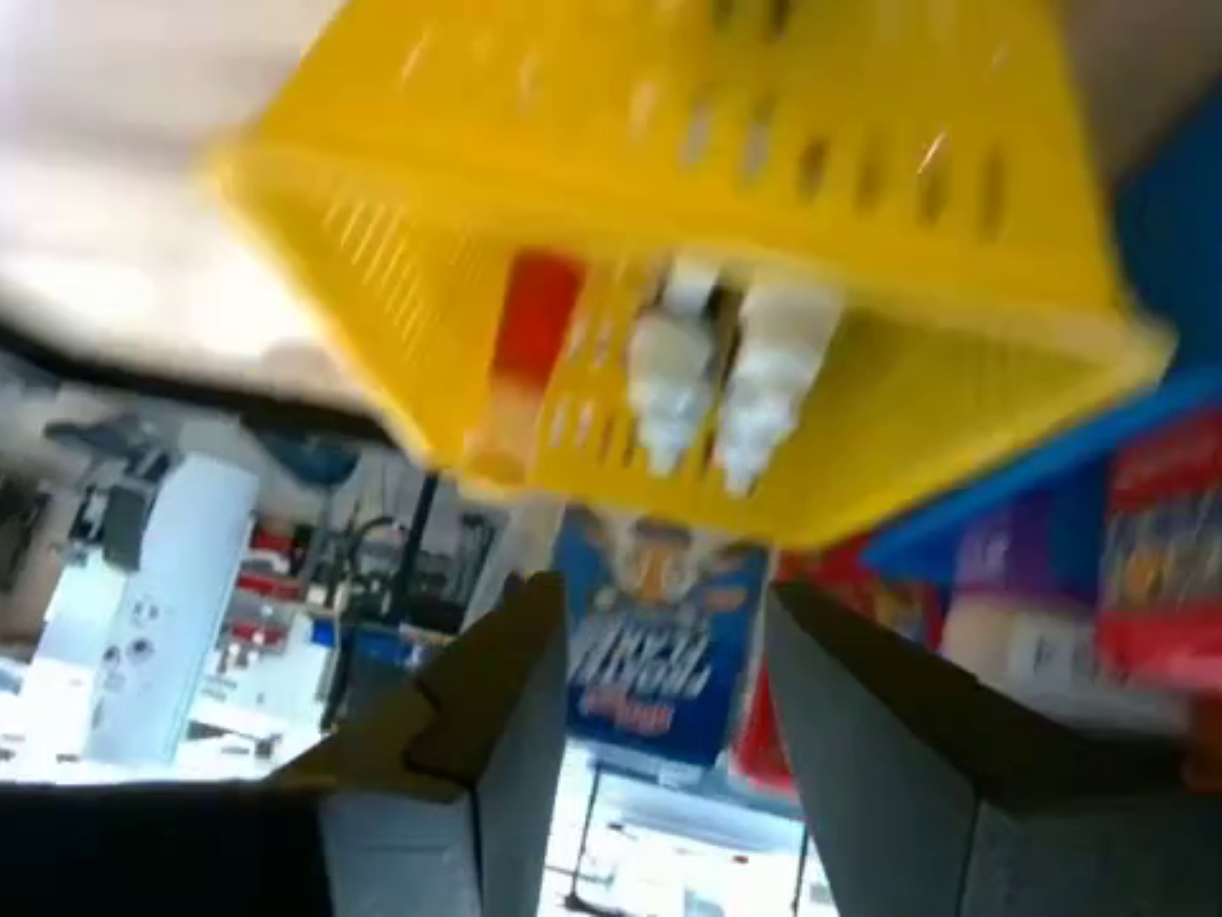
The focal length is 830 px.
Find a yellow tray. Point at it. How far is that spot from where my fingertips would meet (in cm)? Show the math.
Where the fingertips would meet: pixel (669, 610), depth ~ 11.0 cm
Yellow tray: pixel (831, 138), depth ~ 9.2 cm
Ahead = object depth - fingertip depth = 9.2 - 11.0 = -1.8 cm
Right of the fingertips ~ 1.7 cm
Down from the fingertips ~ -5.6 cm
Straight-line distance = sqrt(ahead**2 + right**2 + down**2) = sqrt((-1.8)**2 + 1.7**2 + (-5.6)**2) = 6.1 cm
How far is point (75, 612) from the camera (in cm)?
464.1
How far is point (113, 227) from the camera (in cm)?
27.0
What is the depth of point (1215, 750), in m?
0.161
